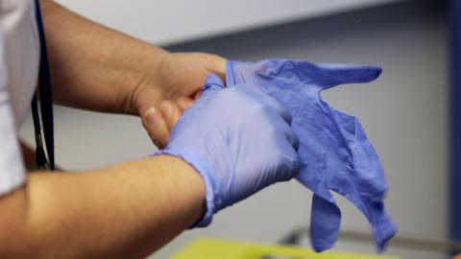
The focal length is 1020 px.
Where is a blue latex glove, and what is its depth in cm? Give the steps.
Location: (326, 142)
Edge pixels: (283, 59), (379, 249)
Size in pixels = √((379 - 283)² + (249 - 59)²) = 213 px
Physical size ≈ 18.5 cm
Distance = focal length × physical size / size in pixels = 1020 × 18.5 / 213 = 88.6 cm
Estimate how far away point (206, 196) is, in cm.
74.9
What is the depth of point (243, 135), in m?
0.813
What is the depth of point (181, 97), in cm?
99.4
